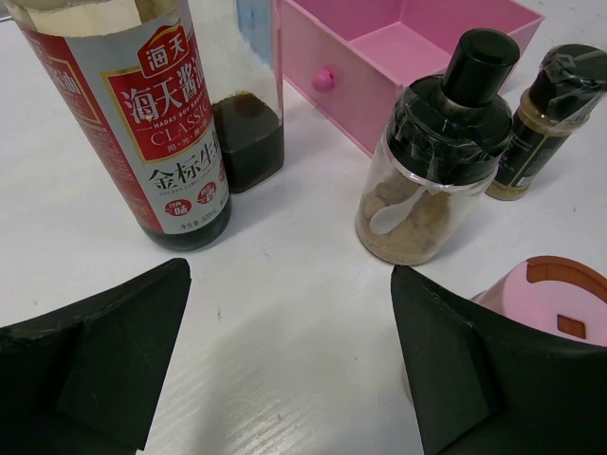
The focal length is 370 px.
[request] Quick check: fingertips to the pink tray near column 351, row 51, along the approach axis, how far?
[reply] Approx. 18.8 centimetres.
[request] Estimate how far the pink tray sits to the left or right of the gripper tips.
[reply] Should be 3.9 centimetres to the right.
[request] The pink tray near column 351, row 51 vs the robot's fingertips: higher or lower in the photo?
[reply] The pink tray near column 351, row 51 is higher in the photo.
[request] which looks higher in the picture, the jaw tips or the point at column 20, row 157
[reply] The point at column 20, row 157 is higher in the picture.
